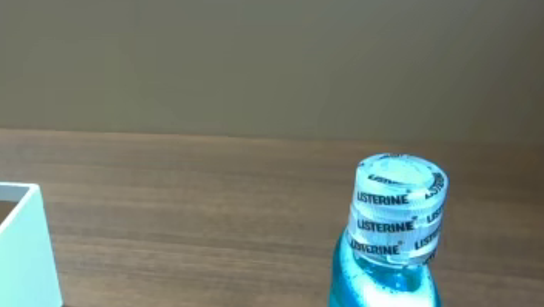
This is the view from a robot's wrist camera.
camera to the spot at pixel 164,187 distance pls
approximately 51 cm
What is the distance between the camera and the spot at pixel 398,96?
approximately 59 cm
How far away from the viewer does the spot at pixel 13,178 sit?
approximately 51 cm
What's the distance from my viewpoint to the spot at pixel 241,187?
approximately 52 cm
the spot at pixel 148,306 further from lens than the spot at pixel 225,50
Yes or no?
no
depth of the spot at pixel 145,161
approximately 56 cm
